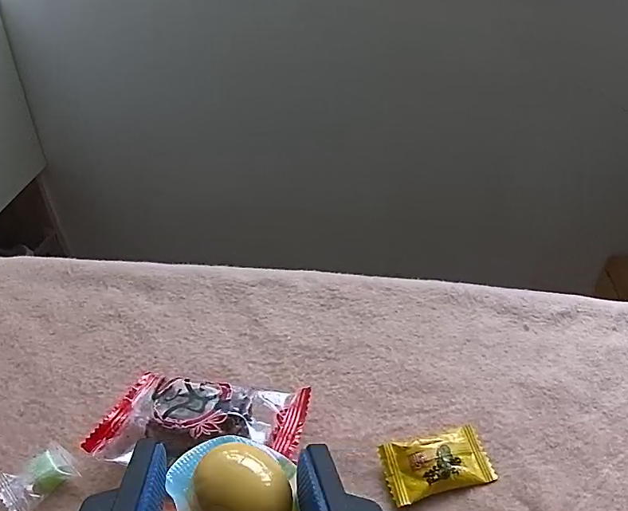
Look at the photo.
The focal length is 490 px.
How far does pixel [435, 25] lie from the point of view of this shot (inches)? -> About 22.7 inches
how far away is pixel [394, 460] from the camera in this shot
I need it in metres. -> About 0.187 metres
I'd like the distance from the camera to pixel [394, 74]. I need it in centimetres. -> About 62.4 centimetres
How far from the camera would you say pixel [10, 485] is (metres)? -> About 0.165 metres
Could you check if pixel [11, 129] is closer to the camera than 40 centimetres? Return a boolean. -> False
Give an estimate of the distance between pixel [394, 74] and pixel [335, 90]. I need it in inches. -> About 3.3 inches
